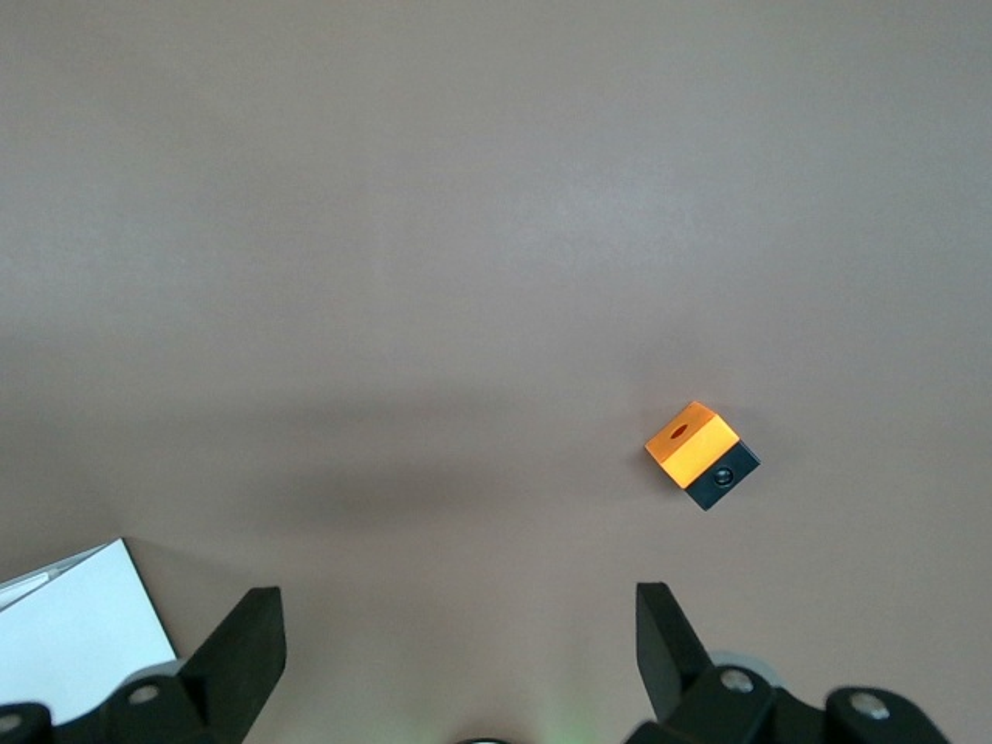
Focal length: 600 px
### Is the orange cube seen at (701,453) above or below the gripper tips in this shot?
The orange cube seen at (701,453) appears above the gripper tips in the shot.

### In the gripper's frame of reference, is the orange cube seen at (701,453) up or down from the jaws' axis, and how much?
It's 0.058 metres down in the gripper's frame.

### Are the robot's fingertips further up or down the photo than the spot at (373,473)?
The robot's fingertips are further down in the photo.

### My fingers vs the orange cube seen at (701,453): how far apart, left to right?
From here, 0.200 metres to the right.

